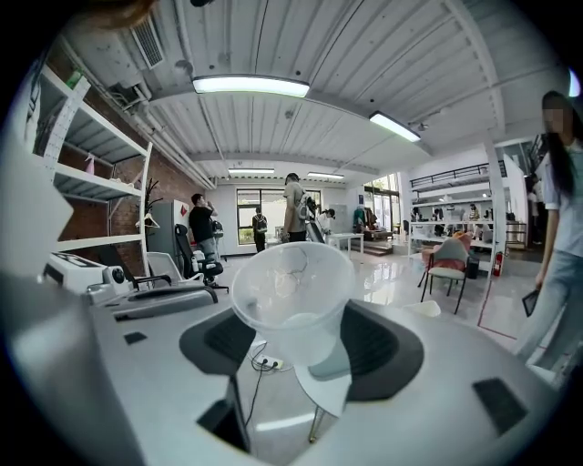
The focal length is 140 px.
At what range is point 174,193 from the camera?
7.896ft

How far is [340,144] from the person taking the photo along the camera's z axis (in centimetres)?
279.0

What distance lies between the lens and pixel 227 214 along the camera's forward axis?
464.8 cm

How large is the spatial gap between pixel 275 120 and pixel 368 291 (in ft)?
10.720

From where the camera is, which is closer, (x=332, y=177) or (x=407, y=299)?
(x=407, y=299)

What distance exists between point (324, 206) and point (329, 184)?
904 mm

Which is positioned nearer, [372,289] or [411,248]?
[372,289]

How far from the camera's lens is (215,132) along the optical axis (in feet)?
6.798

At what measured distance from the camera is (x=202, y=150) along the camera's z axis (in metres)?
2.598

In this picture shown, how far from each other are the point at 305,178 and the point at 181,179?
3.911m

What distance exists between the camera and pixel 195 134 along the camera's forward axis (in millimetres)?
1987

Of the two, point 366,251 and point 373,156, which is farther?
point 366,251

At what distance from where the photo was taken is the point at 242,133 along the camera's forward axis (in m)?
2.256

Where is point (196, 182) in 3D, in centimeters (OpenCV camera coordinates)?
(-310.9, -151.9, 358.2)

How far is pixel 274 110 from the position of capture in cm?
176.3

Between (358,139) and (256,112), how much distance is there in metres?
2.174

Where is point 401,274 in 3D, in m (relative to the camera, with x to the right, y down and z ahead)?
(2.096, 0.866, 2.275)
